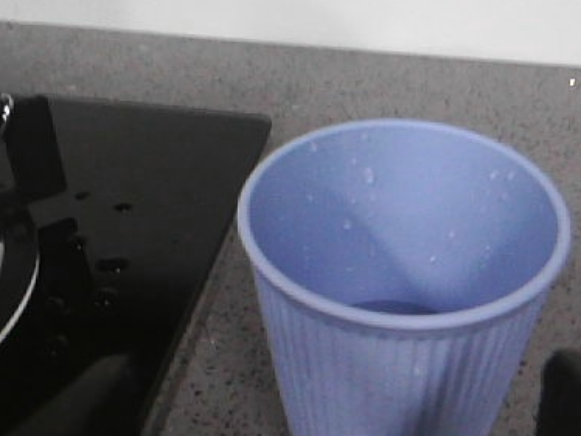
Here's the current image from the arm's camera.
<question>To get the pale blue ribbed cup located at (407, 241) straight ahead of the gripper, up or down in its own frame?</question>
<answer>down</answer>
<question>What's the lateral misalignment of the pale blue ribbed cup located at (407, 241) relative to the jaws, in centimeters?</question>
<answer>2.0 centimetres to the right</answer>
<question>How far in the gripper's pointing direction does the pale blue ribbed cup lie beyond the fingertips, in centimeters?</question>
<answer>12.2 centimetres</answer>
